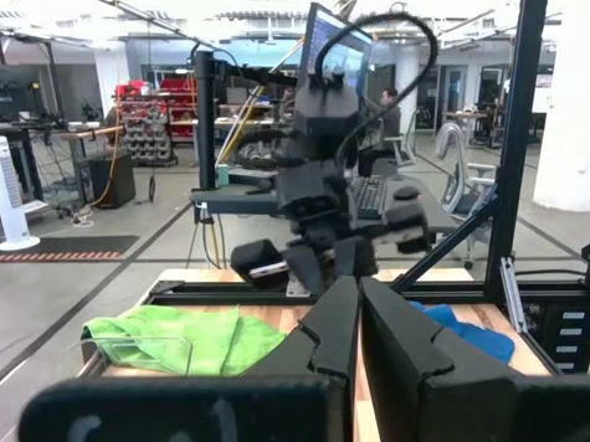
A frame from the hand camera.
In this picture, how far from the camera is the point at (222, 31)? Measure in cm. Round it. 422 cm
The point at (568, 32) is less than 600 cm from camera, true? yep
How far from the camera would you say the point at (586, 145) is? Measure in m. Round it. 3.02 m
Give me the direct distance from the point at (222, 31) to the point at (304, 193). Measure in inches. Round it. 174 in
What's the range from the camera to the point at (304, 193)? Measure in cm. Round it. 33 cm
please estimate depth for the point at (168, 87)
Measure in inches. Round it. 178 in
